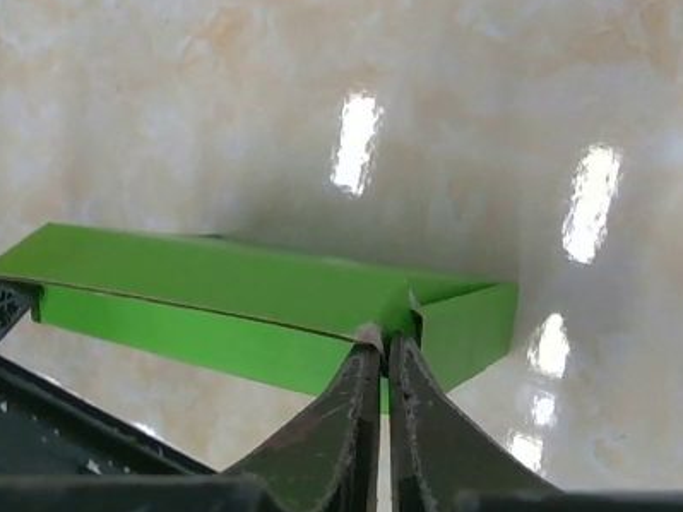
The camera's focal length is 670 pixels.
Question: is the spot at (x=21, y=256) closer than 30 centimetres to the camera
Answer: yes

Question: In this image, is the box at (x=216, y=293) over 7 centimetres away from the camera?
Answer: yes

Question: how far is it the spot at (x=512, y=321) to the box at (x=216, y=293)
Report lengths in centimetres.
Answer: roughly 10.0 centimetres

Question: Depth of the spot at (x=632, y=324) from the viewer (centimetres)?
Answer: roughly 19.9 centimetres

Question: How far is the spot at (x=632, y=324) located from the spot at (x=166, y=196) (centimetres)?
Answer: roughly 19.2 centimetres

